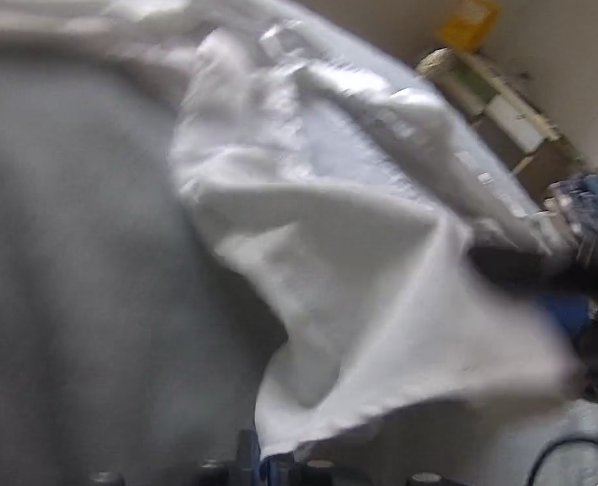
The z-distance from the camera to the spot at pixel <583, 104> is 1.830 meters.
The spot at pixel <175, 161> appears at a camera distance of 0.271 meters.
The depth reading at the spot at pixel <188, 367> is 0.183 meters.
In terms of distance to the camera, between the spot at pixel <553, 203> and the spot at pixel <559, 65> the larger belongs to the spot at pixel <559, 65>.
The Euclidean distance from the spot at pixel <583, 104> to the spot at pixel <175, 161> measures 2.144 meters.
